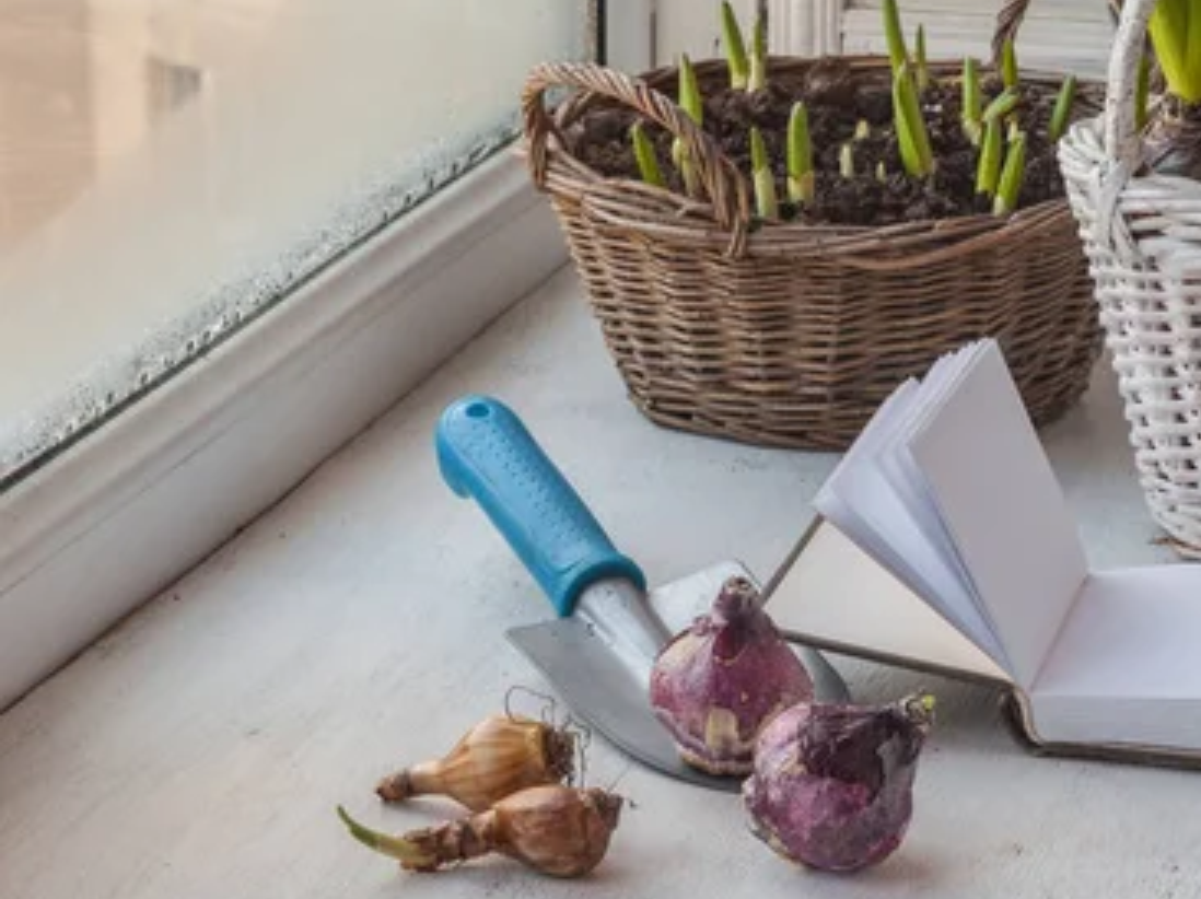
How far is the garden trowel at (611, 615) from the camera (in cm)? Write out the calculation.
Edge pixels: (449, 405), (734, 787)
Actual span ≈ 14.4 cm
Span in the image = √((734 − 449)² + (787 − 405)²) = 477 px
Focal length ≈ 4550 px
Distance from the camera = focal length × actual span ÷ span in the image = 4550 × 14.4 ÷ 477 = 137.4 cm
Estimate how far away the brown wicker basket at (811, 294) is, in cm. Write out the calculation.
Edge pixels: (524, 149), (1102, 334)
Actual span ≈ 20.1 cm
Span in the image = √((1102 − 524)² + (334 − 149)²) = 607 px
Distance from the camera = focal length × actual span ÷ span in the image = 4550 × 20.1 ÷ 607 = 150.7 cm
